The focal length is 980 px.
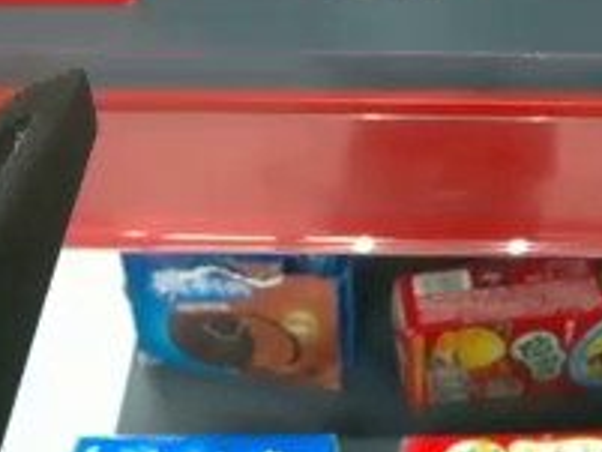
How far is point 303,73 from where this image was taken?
0.723 ft

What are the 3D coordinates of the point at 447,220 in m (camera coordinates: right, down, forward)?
(0.034, -0.002, 0.224)

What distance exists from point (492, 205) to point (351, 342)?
38.2 cm

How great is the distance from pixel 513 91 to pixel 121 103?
0.087 metres

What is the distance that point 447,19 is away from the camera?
0.221 m

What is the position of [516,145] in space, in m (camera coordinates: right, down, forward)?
(0.048, -0.018, 0.213)

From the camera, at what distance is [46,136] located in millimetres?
114

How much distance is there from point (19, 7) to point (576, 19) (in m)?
0.130

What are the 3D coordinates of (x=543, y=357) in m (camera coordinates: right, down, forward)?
(0.139, 0.075, 0.555)

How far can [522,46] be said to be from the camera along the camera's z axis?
0.699 feet

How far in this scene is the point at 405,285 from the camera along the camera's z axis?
551 mm

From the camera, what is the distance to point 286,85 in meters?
0.223

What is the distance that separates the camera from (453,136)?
21.4 centimetres

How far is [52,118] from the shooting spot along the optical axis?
116 millimetres

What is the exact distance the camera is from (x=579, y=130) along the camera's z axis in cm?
21.0
